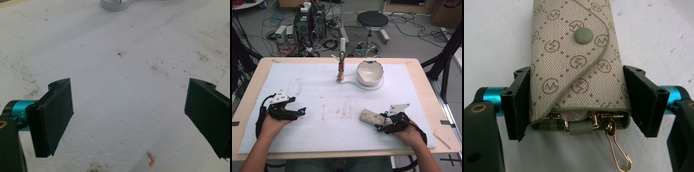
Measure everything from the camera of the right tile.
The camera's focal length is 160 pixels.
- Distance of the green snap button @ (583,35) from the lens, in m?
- Somewhere near 0.086 m.
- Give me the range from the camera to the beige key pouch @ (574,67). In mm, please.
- It's roughly 82 mm from the lens.
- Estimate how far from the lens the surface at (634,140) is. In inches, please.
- About 4.0 in.
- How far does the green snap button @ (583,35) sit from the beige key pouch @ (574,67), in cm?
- Looks like 1.9 cm.
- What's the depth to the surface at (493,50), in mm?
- I'd estimate 116 mm.
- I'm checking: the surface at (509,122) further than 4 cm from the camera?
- Yes
